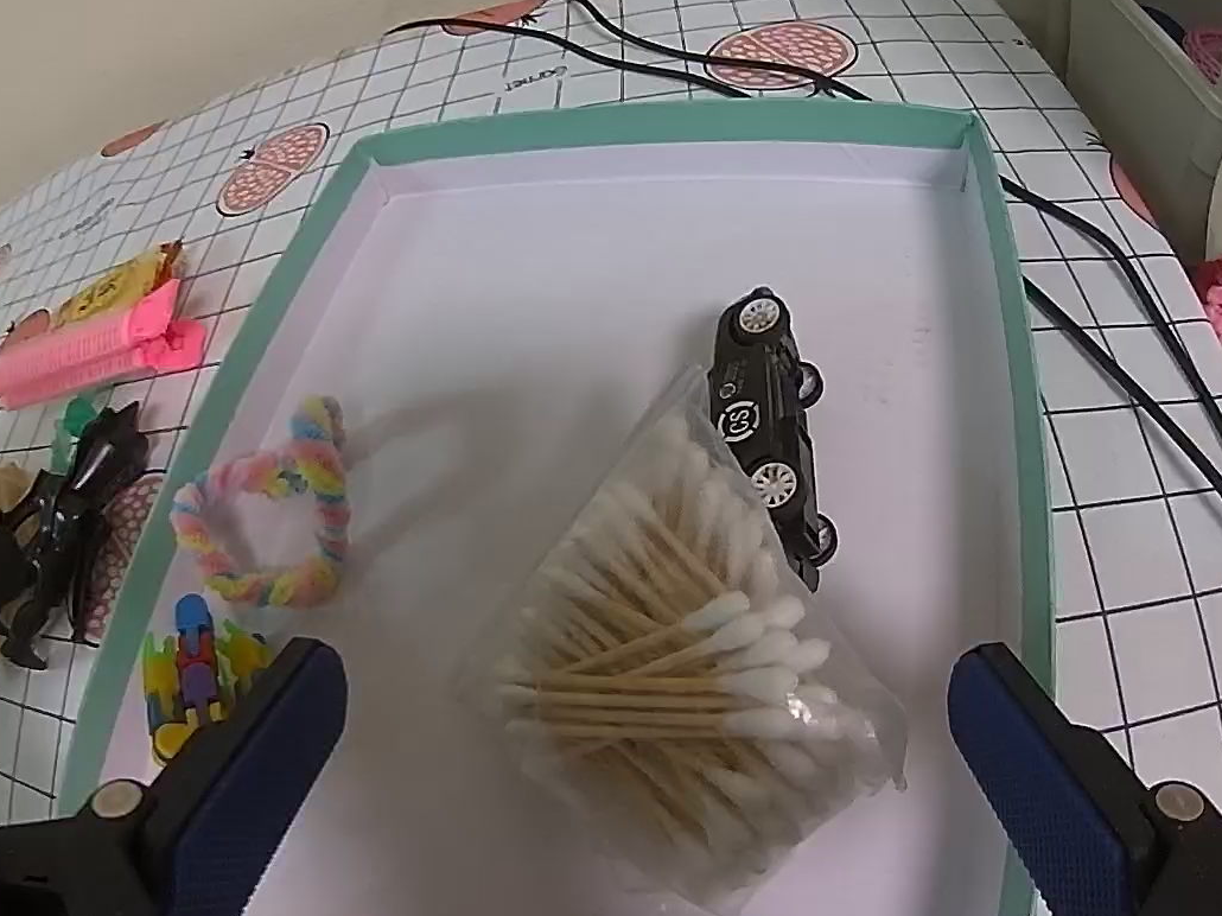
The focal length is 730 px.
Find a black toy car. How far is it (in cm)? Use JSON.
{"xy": [769, 413], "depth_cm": 15.7}
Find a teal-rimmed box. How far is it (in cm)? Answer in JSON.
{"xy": [1012, 354], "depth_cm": 16.5}
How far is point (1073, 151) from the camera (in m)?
0.234
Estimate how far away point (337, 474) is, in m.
0.176
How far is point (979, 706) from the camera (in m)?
0.094
